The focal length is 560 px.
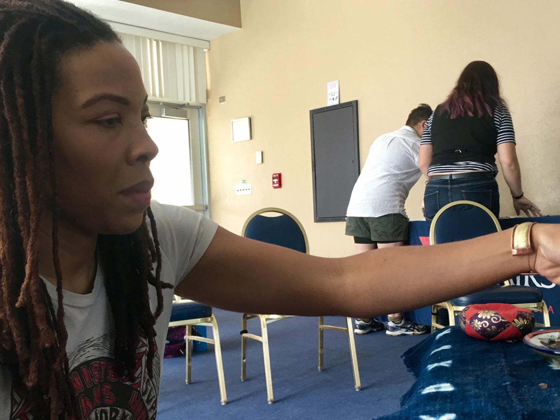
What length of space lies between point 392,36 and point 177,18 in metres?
2.13

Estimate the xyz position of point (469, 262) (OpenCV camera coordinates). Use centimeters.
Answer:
(28, 8, 83)

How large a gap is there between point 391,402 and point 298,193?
9.98 feet

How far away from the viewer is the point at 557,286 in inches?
115

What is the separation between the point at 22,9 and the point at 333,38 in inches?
172

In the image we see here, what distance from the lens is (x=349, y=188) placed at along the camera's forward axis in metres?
4.70

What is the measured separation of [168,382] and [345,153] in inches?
102

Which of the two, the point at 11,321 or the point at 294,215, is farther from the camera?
the point at 294,215

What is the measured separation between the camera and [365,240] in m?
3.66

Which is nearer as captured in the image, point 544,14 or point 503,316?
point 503,316

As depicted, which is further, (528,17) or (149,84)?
(149,84)

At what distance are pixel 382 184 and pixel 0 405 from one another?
3.03 meters

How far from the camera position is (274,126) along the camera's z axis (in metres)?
5.39

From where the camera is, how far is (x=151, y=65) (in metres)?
5.60

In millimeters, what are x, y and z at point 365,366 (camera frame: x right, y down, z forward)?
(443, 812, 2882)

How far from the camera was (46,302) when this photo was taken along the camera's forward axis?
71cm

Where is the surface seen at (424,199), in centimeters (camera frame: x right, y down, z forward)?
(82, -6, 314)

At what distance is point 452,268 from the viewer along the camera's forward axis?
2.77 ft

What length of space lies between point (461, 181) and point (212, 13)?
11.4 feet

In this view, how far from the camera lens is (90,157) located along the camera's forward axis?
2.30ft

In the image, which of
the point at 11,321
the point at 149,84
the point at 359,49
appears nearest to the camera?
the point at 11,321

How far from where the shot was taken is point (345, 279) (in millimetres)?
938

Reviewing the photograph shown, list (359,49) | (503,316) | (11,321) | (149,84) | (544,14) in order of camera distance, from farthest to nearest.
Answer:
(149,84) > (359,49) > (544,14) > (503,316) > (11,321)
